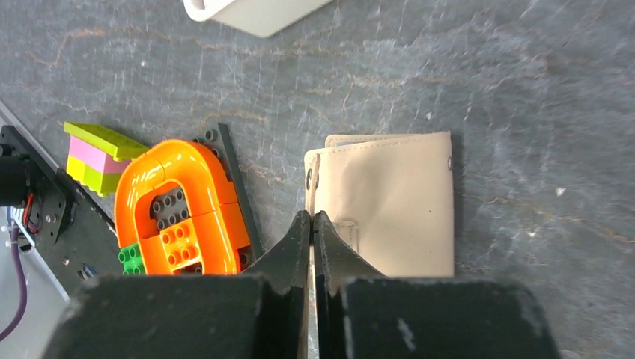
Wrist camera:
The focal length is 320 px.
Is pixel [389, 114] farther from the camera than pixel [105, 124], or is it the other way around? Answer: pixel [105, 124]
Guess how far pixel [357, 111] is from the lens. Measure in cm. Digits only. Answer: 20.0
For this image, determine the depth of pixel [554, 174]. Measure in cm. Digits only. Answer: 15.2
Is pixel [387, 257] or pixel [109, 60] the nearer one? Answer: pixel [387, 257]
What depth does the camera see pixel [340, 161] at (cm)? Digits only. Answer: 17.5
